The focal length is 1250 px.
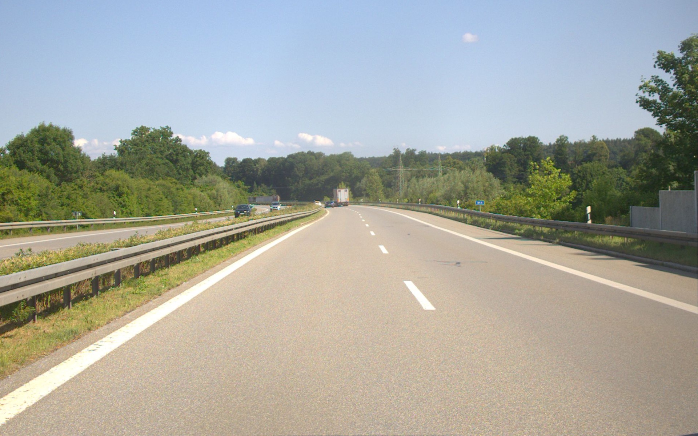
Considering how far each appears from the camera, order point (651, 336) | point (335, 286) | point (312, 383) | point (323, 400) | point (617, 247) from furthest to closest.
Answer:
point (617, 247), point (335, 286), point (651, 336), point (312, 383), point (323, 400)

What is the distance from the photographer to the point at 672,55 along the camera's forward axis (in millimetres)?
43409

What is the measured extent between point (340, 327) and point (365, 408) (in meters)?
5.58

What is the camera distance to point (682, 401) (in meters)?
9.55

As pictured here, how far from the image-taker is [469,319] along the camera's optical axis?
51.8 ft

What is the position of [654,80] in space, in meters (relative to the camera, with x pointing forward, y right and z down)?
(43.37, 10.73, -4.61)

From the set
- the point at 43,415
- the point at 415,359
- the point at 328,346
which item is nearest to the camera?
the point at 43,415

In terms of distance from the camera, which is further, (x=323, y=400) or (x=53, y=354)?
(x=53, y=354)

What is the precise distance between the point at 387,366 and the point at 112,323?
4728mm

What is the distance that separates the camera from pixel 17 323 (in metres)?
15.1

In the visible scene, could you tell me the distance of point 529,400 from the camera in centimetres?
955

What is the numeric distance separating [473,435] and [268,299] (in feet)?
35.8

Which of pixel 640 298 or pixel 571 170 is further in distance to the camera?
pixel 571 170

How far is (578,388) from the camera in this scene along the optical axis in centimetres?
1011

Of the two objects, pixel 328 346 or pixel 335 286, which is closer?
pixel 328 346

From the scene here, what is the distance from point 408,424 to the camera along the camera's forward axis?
8448 mm

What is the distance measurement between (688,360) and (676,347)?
1095 mm

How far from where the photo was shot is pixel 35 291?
526 inches

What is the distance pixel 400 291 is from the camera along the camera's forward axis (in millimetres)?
20144

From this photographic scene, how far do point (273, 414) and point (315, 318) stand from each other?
23.1 ft

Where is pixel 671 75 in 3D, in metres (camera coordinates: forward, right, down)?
(43.58, 11.37, -4.79)

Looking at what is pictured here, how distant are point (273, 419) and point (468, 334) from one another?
578 centimetres

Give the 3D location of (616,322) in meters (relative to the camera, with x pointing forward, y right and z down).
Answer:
(15.66, 3.39, 1.36)
